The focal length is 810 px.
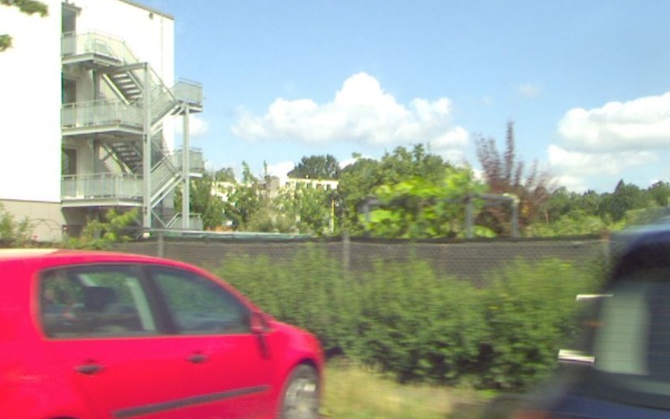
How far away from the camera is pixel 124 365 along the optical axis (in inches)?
173

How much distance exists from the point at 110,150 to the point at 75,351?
32502mm

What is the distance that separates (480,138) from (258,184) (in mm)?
31409

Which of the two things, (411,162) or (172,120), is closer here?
(411,162)

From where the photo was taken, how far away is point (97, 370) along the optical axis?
4.14 metres

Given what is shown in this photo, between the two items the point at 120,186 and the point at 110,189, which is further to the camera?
the point at 110,189

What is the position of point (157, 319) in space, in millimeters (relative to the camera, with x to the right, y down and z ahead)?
(-1060, 634, 4748)

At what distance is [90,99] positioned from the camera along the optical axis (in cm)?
3429

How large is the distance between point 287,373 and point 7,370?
2544mm

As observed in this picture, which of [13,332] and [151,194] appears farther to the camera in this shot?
[151,194]

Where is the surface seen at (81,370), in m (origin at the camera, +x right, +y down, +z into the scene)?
(-1.32, 0.80, 4.10)

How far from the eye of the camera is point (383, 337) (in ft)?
29.7

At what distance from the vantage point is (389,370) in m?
9.11

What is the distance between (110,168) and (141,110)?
4093 millimetres

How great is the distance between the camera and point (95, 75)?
34.5 m

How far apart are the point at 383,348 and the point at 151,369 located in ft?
16.1

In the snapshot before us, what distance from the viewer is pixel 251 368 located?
5486 mm

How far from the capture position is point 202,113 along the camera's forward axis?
36.0m

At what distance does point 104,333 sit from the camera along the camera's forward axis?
15.1ft

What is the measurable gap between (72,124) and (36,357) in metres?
30.4

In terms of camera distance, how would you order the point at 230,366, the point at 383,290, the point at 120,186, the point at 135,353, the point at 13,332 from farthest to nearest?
the point at 120,186 → the point at 383,290 → the point at 230,366 → the point at 135,353 → the point at 13,332

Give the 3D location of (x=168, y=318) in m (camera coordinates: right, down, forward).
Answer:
(-1.02, 0.63, 4.86)

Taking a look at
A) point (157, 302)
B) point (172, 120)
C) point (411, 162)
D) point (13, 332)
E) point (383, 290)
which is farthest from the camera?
point (172, 120)
